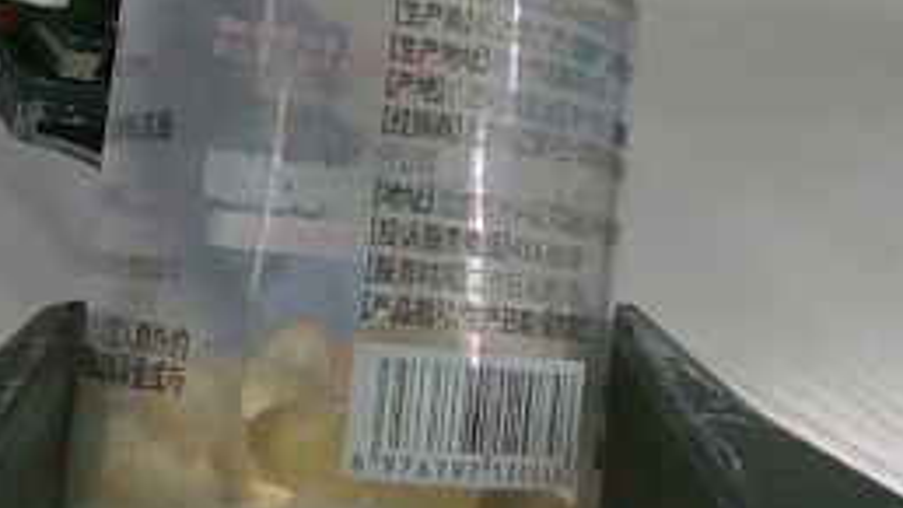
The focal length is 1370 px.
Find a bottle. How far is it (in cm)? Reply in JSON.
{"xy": [365, 134], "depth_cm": 11.7}
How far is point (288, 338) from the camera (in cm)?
11.5
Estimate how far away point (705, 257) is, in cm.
46.6
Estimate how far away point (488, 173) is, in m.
0.118
